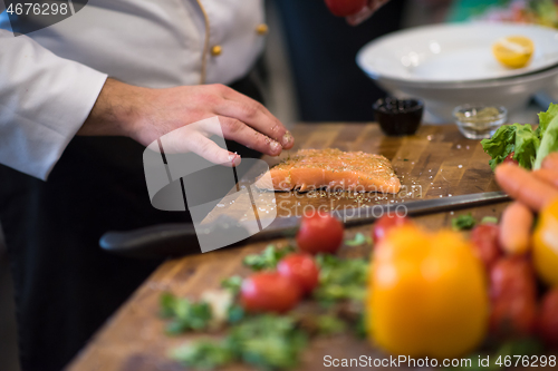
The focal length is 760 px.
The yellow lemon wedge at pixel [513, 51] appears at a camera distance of 97.6 cm.
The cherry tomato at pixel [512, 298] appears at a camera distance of 55.5 cm.
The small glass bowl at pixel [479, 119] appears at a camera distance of 88.6 cm.
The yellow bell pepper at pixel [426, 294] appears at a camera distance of 52.3 cm.
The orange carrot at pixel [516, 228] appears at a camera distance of 59.2 cm.
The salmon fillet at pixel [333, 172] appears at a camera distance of 79.8 cm.
